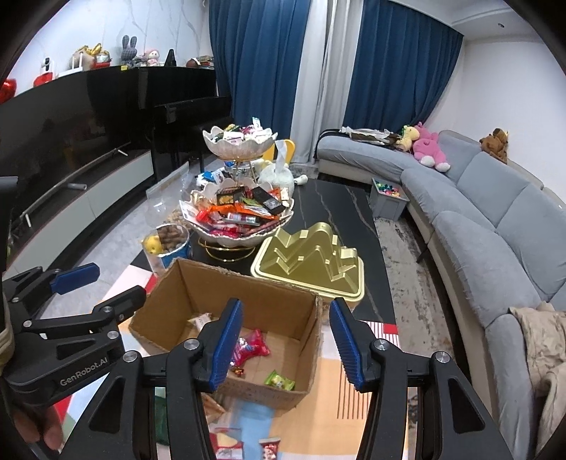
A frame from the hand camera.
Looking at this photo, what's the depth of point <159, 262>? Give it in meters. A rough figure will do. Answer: Somewhere near 0.34 meters.
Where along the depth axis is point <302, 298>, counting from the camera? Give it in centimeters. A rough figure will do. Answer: The depth is 31 centimeters.
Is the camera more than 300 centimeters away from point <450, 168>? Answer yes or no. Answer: No
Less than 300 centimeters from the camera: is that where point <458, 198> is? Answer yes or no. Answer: Yes
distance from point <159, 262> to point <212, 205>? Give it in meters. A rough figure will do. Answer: Just about 0.23 meters.
